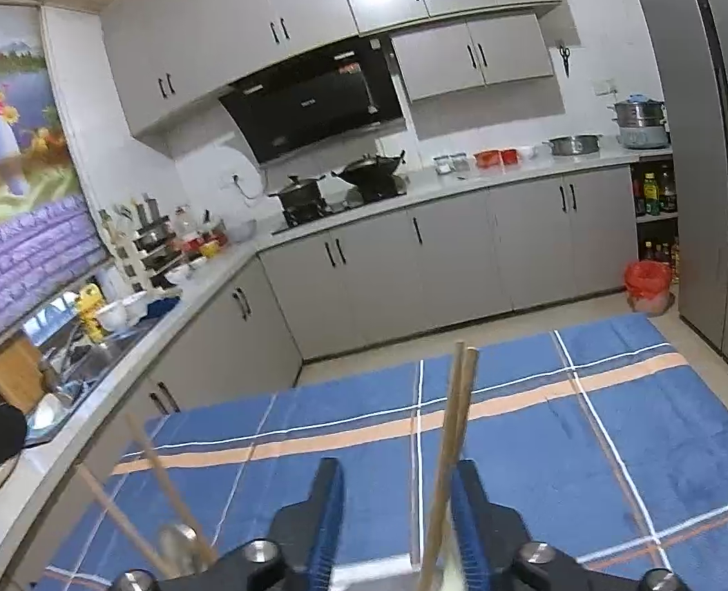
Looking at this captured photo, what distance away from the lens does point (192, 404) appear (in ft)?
4.231

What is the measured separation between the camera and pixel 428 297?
2.171 metres

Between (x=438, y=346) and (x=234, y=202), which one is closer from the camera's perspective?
(x=438, y=346)

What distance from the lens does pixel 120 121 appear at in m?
2.025

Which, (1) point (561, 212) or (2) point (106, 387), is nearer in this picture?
(2) point (106, 387)

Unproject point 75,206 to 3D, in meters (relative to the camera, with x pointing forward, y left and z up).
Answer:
(1.582, 1.307, 0.455)

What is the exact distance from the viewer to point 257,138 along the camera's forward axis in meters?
2.300

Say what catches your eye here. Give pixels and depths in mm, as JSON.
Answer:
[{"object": "sink", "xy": [77, 353], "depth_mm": 1378}, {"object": "blue checked tablecloth", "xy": [644, 471], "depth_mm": 279}]

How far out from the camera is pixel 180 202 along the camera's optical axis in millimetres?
2516

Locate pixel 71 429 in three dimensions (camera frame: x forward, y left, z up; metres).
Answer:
(0.819, 0.724, -0.292)

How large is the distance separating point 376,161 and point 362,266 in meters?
0.546

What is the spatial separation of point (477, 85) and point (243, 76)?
120.5cm

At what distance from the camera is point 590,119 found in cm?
219.1

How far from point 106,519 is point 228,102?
221.0 cm

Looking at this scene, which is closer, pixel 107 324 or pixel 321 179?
pixel 107 324

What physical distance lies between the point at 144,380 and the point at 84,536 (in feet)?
2.406

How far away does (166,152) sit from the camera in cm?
245.1

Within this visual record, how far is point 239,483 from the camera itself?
0.437 m
